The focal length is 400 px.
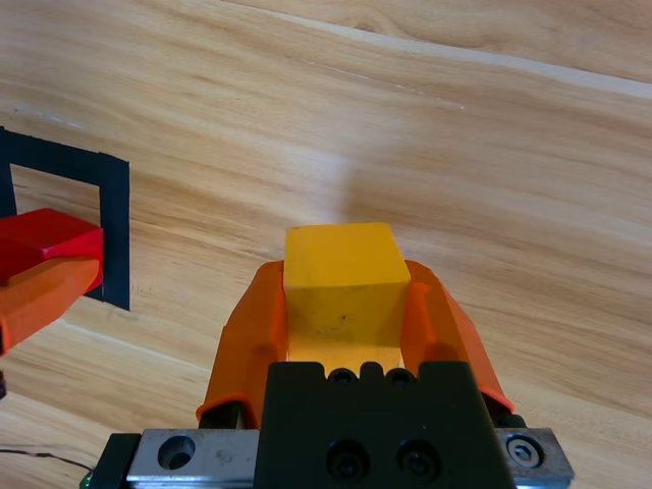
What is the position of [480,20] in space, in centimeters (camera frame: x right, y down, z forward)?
(6.4, -9.6, 16.4)

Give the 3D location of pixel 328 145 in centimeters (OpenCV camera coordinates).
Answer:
(0.1, -5.3, 19.6)

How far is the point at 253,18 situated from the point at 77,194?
0.148 m

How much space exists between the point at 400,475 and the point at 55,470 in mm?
423

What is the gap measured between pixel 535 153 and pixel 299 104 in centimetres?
11.1

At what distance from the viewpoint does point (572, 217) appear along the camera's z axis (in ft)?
0.607

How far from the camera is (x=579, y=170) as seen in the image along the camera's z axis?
0.177 meters

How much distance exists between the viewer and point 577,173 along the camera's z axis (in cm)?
17.8

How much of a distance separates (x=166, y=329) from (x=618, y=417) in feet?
0.903

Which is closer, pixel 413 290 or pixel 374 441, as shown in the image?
pixel 374 441

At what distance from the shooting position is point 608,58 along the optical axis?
15.9cm

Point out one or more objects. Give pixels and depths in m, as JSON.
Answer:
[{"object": "yellow cube", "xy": [338, 274], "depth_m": 0.130}]

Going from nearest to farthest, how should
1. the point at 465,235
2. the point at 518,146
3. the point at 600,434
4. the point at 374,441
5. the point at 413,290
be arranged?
the point at 374,441
the point at 413,290
the point at 518,146
the point at 465,235
the point at 600,434

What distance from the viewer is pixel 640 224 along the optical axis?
180mm

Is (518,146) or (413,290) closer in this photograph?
(413,290)

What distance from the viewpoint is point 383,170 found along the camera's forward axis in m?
0.196

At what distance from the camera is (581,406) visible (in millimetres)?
221

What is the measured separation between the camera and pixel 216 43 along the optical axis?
0.621 feet
